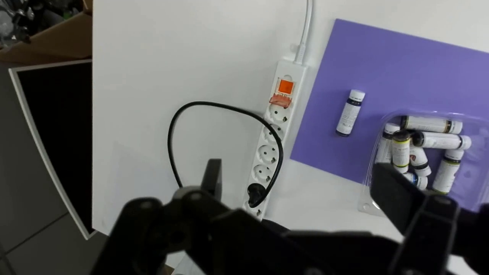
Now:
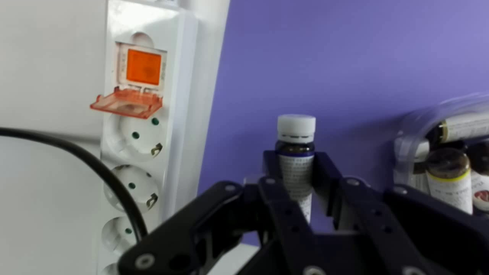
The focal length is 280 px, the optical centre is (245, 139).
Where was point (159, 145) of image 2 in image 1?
[285, 117]
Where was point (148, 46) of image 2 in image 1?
[289, 79]
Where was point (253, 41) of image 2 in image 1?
[331, 76]
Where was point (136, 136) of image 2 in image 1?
[276, 112]
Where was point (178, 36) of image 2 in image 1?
[301, 77]
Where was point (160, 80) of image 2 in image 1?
[291, 92]
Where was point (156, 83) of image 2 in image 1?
[289, 93]
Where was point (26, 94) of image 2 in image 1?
[230, 90]
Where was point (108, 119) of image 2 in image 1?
[268, 105]
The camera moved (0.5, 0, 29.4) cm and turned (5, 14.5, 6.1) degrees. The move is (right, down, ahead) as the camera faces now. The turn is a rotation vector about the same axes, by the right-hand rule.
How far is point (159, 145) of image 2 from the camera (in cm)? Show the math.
Same point in image 1: (285, 117)
Lens distortion: small
Without the rotation = (285, 117) rotated by (-5, -14.5, -6.1) degrees = (213, 141)
Shift in x = 213 − 159 = 54 px
Pixels from centre = 213 − 245 = -32 px
Depth = (focal length × move right − pixels from centre × move ahead) ÷ shift = (280 × 0.5 − (-32) × 29.4) ÷ 54 = (140 − (-940.8)) ÷ 54 = 1080.8 ÷ 54 = 20.0 cm
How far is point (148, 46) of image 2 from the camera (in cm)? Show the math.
Same point in image 1: (289, 79)
Lens distortion: small
Without the rotation = (289, 79) rotated by (-5, -14.5, -6.1) degrees = (212, 104)
Shift in x = 212 − 148 = 64 px
Pixels from centre = 212 − 245 = -33 px
Depth = (focal length × move right − pixels from centre × move ahead) ÷ shift = (280 × 0.5 − (-33) × 29.4) ÷ 64 = (140 − (-970.2)) ÷ 64 = 1110.2 ÷ 64 = 17.3 cm
